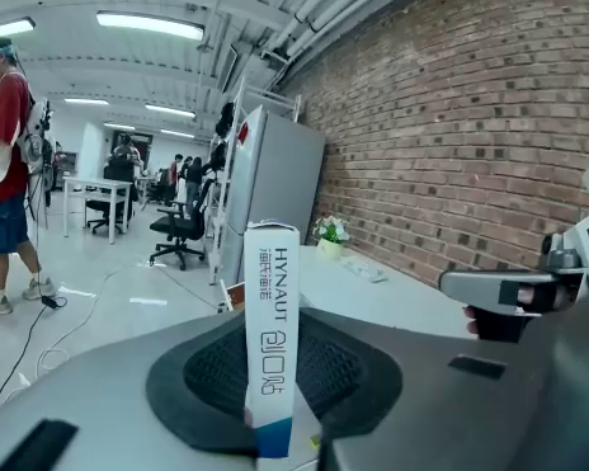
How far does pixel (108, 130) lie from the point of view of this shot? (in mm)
2676 mm, roughly.
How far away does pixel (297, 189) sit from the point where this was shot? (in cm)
Depth: 133.4 cm.
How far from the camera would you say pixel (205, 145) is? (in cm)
It's about 369.7 cm away.
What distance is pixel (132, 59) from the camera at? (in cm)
Looks like 166.7 cm.
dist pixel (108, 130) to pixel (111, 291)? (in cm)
approx 420.6 cm
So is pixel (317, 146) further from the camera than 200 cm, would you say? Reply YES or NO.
NO.
